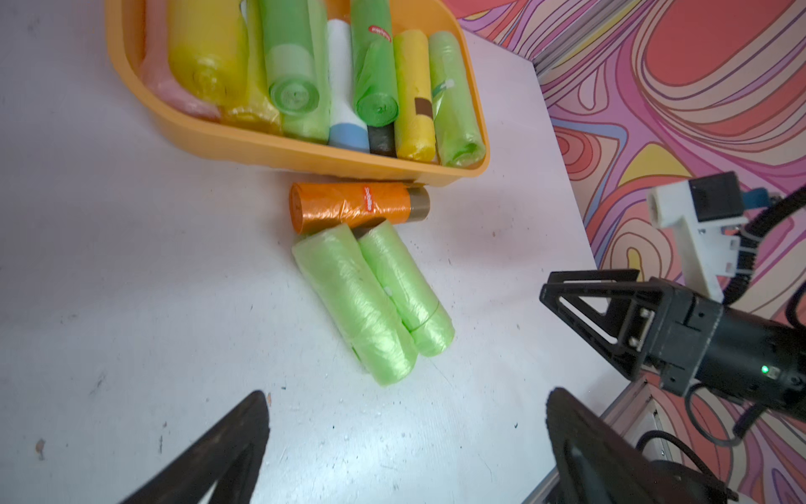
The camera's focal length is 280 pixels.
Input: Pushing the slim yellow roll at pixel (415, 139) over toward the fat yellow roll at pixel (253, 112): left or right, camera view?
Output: Left
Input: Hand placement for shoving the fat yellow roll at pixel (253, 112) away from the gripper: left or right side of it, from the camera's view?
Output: Right
